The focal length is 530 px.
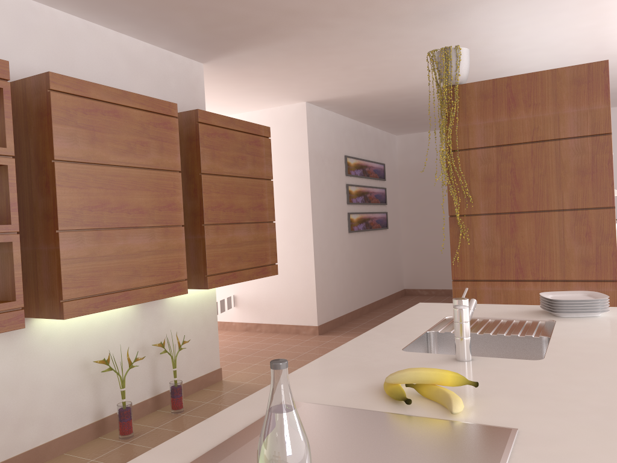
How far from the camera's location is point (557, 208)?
3.03 meters

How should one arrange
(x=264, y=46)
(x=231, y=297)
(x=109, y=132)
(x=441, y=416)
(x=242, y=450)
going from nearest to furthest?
(x=242, y=450) → (x=441, y=416) → (x=109, y=132) → (x=264, y=46) → (x=231, y=297)

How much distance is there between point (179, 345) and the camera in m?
3.58

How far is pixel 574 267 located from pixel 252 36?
2.51 meters

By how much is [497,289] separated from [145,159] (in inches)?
87.4

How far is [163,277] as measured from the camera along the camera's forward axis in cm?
319

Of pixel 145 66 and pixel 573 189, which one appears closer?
pixel 573 189

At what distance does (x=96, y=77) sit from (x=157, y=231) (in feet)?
3.38

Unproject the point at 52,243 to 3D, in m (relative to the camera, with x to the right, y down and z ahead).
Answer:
(-1.25, 0.06, 2.61)

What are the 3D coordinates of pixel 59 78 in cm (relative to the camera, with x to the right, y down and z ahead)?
(-122, -75, 262)

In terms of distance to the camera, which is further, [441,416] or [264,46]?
[264,46]

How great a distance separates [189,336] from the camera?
12.9 feet

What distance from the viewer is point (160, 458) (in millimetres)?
951

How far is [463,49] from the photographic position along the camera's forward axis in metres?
3.23

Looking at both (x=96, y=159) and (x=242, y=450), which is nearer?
(x=242, y=450)

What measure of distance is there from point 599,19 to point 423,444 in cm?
376

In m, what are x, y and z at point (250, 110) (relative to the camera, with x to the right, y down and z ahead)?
(-0.65, -1.35, 5.95)

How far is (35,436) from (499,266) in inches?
108

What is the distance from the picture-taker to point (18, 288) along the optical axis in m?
2.39

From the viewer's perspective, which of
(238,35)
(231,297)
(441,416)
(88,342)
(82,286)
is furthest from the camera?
(231,297)

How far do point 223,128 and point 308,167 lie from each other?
203 centimetres

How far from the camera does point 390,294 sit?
7779mm

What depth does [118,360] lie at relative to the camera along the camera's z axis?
3.34m
